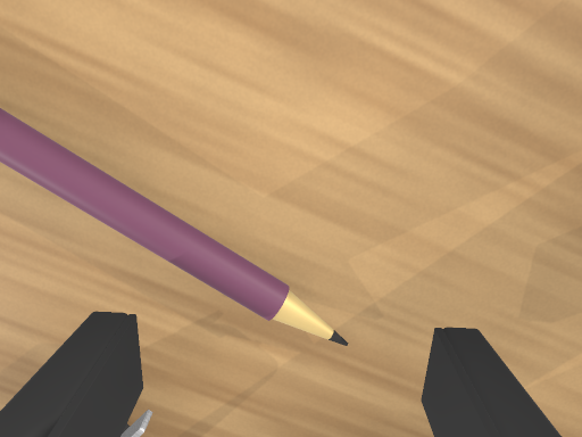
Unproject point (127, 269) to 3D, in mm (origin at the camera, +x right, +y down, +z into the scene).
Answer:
(-41, 13, 107)

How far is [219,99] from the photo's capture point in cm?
9.2

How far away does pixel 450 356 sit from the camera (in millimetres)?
84

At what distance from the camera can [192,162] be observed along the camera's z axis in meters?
0.097

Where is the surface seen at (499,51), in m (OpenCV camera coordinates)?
(0.042, -0.034, 0.086)

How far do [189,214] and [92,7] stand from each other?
0.047 m

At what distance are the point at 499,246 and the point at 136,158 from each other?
3.43 inches

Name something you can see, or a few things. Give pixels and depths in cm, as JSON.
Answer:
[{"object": "pen", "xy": [152, 227], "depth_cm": 9.3}]

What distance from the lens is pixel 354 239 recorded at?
102 millimetres

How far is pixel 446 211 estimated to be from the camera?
99mm

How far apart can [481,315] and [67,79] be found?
0.112 metres

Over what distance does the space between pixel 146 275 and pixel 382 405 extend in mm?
74

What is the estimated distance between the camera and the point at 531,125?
9.1cm

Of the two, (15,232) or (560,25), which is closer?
(560,25)

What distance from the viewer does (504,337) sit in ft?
0.363

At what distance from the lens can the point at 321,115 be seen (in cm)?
9.2
